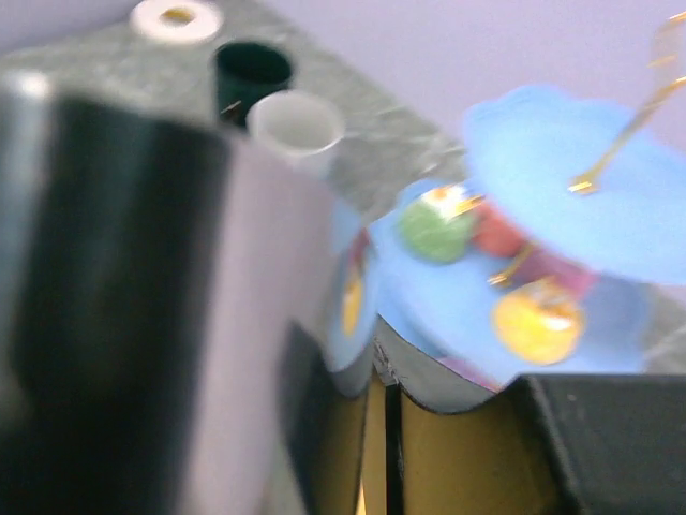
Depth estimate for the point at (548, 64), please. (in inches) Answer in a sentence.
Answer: The point at (548, 64) has a depth from the camera of 20.5 inches.
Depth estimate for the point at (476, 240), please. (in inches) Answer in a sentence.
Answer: The point at (476, 240) has a depth from the camera of 14.7 inches.
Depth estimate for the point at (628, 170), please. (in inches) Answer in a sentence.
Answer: The point at (628, 170) has a depth from the camera of 12.1 inches.
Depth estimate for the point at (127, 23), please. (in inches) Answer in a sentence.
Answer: The point at (127, 23) has a depth from the camera of 24.6 inches.
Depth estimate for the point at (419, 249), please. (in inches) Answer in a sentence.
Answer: The point at (419, 249) has a depth from the camera of 13.8 inches.
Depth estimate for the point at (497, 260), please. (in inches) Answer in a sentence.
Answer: The point at (497, 260) has a depth from the camera of 14.8 inches.
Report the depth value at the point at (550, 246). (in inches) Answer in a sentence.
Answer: Along the camera's viewing axis, the point at (550, 246) is 9.3 inches out.
